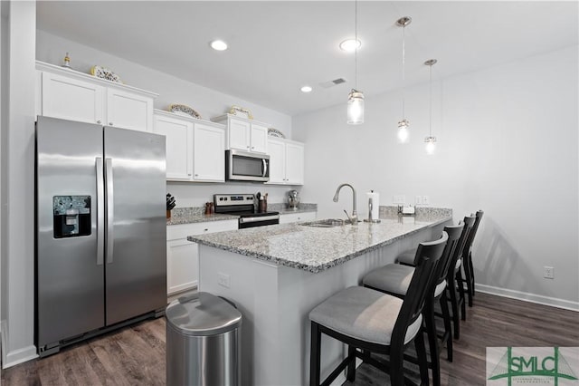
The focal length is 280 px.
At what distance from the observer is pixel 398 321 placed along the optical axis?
3.64 ft

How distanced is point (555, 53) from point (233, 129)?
369 centimetres

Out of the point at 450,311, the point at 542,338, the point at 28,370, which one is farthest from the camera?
the point at 450,311

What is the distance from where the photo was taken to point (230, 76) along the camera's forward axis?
135 inches

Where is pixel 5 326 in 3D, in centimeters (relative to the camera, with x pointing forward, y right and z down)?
(213, -218, 103)

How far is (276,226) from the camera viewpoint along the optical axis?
2328 millimetres

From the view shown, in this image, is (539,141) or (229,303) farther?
(539,141)

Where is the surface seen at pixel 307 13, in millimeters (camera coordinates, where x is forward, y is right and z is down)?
(2234, 143, -1452)

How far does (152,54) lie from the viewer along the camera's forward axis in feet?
9.54

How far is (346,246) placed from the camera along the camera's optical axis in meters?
1.37

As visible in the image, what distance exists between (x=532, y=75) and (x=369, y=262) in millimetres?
2839

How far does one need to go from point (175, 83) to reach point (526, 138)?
4126mm

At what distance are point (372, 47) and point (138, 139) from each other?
2.38 metres

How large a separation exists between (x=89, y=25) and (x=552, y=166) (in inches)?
183

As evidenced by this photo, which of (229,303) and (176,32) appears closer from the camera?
(229,303)

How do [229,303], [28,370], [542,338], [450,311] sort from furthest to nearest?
1. [450,311]
2. [542,338]
3. [28,370]
4. [229,303]

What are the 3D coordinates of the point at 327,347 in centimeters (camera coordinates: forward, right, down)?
(164, 23, 91)

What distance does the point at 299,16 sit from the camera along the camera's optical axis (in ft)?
7.48

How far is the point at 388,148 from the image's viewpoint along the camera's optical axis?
4012mm

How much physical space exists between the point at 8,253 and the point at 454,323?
329 cm

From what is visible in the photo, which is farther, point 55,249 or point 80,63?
point 80,63

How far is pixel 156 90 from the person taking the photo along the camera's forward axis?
10.9 ft

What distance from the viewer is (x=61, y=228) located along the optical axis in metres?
2.03
